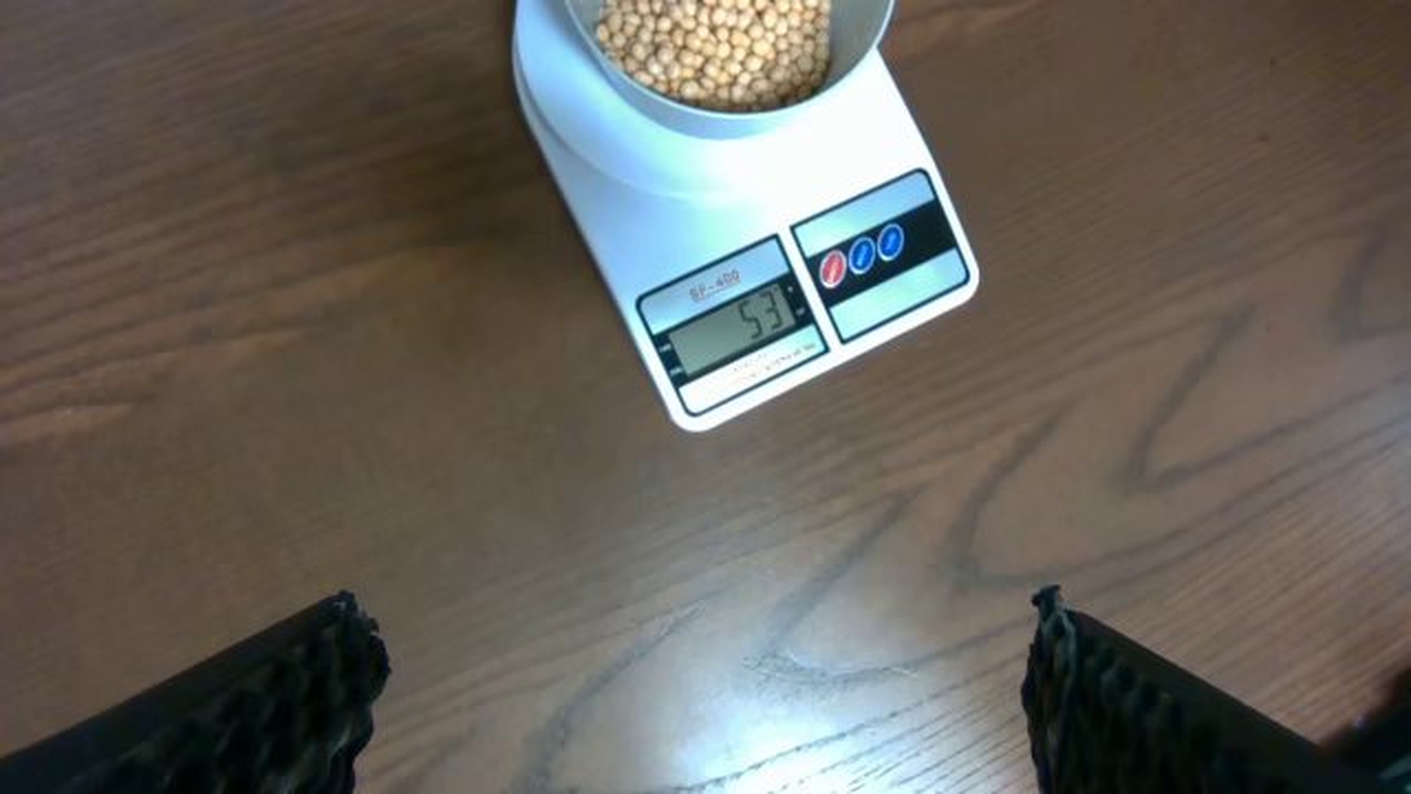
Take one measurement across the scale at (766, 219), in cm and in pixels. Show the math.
Physical size ≈ 15.1 cm
Edges: (581, 230), (894, 82)
Apparent size = √((894 − 581)² + (230 − 82)²) = 346 px
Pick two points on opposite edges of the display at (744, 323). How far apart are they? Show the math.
Physical size ≈ 5.1 cm
Edges: (678, 354), (786, 304)
Apparent size = √((786 − 678)² + (354 − 304)²) = 119 px
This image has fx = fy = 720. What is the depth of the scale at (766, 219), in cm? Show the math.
Depth = focal length × physical size ÷ apparent size = 720 × 15.1 ÷ 346 = 31.4 cm
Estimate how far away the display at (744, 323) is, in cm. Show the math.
Depth = focal length × physical size ÷ apparent size = 720 × 5.1 ÷ 119 = 30.9 cm
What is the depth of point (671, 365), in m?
0.30
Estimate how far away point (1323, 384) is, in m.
0.35
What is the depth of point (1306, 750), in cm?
6.3
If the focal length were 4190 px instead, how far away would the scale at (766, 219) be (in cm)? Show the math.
Depth = focal length × physical size ÷ apparent size = 4190 × 15.1 ÷ 346 = 182.9 cm
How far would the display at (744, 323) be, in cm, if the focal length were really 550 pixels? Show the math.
Depth = focal length × physical size ÷ apparent size = 550 × 5.1 ÷ 119 = 23.6 cm
